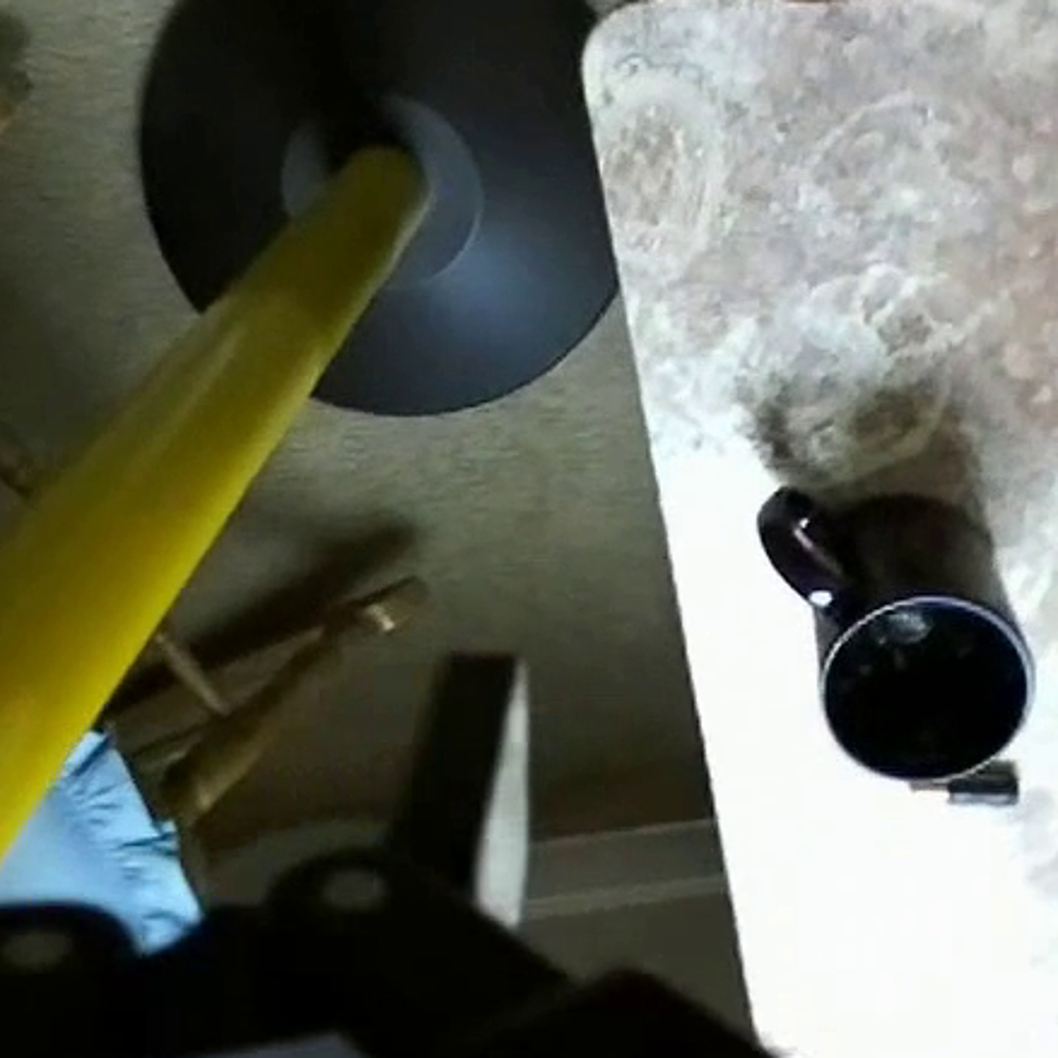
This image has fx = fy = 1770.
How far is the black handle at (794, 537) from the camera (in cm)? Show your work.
True size: about 4.9 cm
Endpoints: (762, 504), (847, 590)
Size in pixels = sqrt((847 - 762)^2 + (590 - 504)^2) = 121 px
Distance from the camera = focal length * true size / size in pixels = 1770 * 4.9 / 121 = 71.7 cm
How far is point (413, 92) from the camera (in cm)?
117.1
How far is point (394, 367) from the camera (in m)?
1.267
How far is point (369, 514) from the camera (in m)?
1.356
